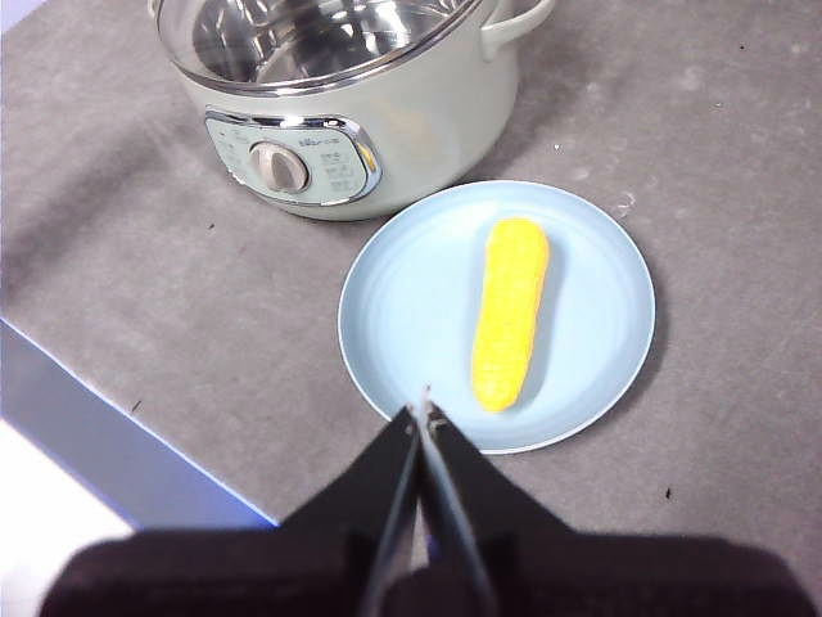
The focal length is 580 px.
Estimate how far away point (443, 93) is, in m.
0.36
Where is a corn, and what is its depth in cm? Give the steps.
Location: (518, 251)
Opposite edges: (480, 311), (536, 318)
Apparent span = √((536 − 480)² + (318 − 311)²) = 56 px
Real span ≈ 3.4 cm
Depth = focal length × real span / apparent span = 580 × 3.4 / 56 = 35.2 cm
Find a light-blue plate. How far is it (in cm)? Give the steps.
Location: (412, 289)
Opposite edges: (355, 261), (642, 364)
Apparent span = √((642 − 355)² + (364 − 261)²) = 305 px
Real span ≈ 19.9 cm
Depth = focal length × real span / apparent span = 580 × 19.9 / 305 = 37.8 cm
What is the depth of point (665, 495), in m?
0.32
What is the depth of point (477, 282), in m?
0.40
